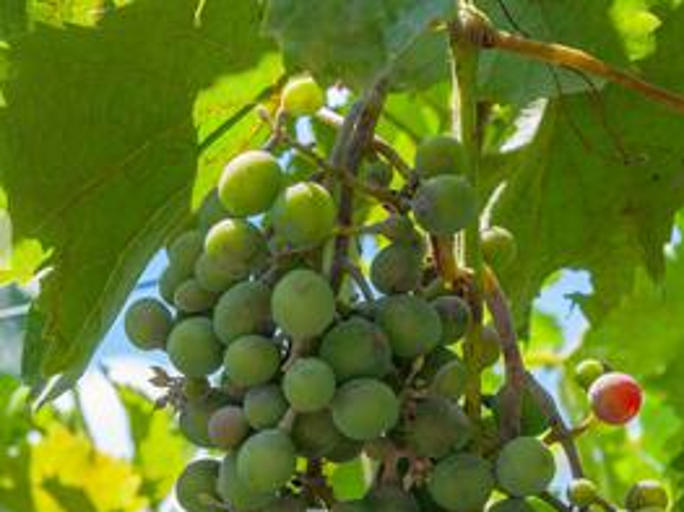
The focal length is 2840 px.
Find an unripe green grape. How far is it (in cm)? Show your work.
Position in the image: (357, 349)
Opposite edges: (321, 344), (391, 357)
Size in the image = sqrt((391 - 321)**2 + (357 - 344)**2) = 71 px
Physical size ~ 1.4 cm
Distance from the camera = focal length * physical size / size in the image = 2840 * 1.4 / 71 = 56.0 cm
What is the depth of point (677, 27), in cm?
69.1
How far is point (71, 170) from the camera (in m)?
0.63
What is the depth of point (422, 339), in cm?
56.3
